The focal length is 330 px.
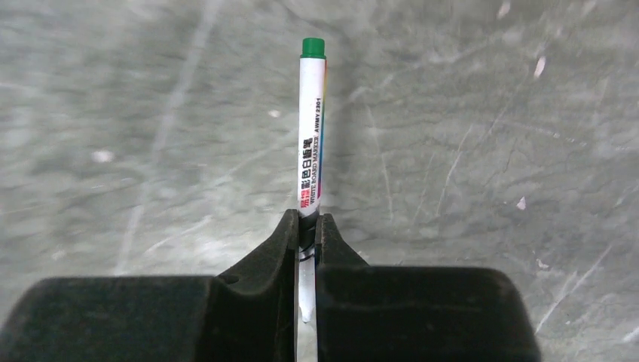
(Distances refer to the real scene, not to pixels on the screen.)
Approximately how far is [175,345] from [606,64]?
0.659 ft

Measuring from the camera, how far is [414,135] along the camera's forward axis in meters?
0.163

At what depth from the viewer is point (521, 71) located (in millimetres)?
154

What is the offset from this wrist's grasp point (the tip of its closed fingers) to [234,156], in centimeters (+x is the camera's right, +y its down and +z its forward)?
(-4.2, -3.1, 2.2)

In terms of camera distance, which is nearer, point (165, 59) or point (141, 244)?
point (165, 59)

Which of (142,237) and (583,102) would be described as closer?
(583,102)

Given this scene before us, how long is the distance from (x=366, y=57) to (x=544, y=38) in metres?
0.083

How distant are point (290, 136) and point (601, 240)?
0.555 ft

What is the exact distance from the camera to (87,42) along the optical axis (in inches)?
6.49

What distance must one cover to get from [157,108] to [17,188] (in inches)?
3.84

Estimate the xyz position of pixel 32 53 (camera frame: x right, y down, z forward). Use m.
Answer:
(-0.152, -0.066, 0.168)

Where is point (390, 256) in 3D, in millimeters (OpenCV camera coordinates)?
(35, 42, 176)

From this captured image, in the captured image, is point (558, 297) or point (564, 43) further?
point (558, 297)

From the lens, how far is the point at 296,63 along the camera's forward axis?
16.0 centimetres

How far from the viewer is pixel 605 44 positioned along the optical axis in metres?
0.150

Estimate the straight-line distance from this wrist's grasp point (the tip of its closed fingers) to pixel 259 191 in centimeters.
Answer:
4.0

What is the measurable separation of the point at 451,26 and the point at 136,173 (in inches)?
6.98

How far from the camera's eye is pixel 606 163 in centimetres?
15.9

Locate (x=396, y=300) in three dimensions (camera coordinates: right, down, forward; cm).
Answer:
(0.7, 1.2, 3.4)

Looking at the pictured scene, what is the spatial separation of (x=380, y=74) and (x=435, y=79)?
0.087ft

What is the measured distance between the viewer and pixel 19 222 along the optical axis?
187 mm

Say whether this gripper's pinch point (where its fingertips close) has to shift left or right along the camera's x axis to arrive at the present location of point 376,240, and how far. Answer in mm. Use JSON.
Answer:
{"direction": "right", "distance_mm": 33}

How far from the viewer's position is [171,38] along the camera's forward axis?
162 millimetres

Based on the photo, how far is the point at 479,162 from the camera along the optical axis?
0.536 ft

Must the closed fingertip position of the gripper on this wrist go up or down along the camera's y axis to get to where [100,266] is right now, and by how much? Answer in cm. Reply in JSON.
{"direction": "down", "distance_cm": 3.2}
